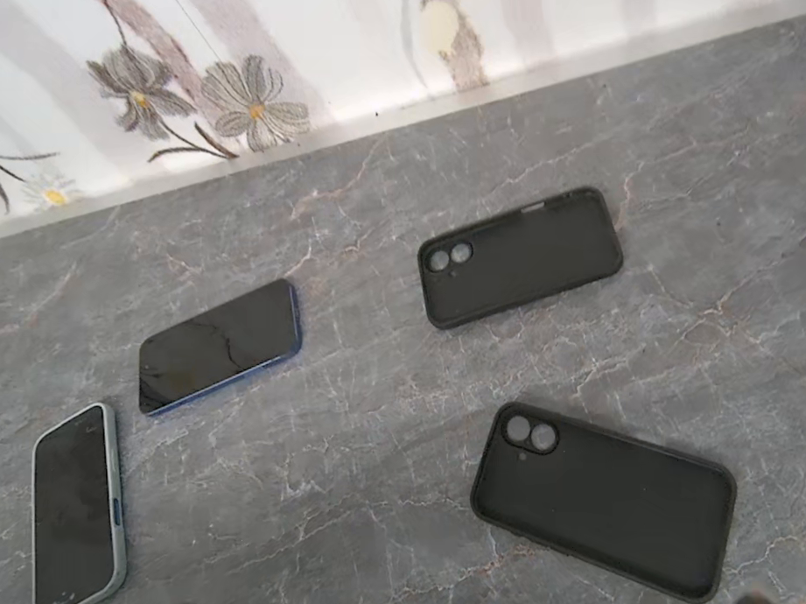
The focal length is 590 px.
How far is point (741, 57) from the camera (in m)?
0.478
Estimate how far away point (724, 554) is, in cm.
32.6
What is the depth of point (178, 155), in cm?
64.7
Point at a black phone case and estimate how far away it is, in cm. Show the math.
Position in the image: (633, 506)
Edges: (481, 461), (726, 541)
Apparent size = √((726 − 481)² + (541 − 461)²) = 258 px
Actual size ≈ 15.1 cm
Distance = focal length × actual size / apparent size = 590 × 15.1 / 258 = 34.5 cm
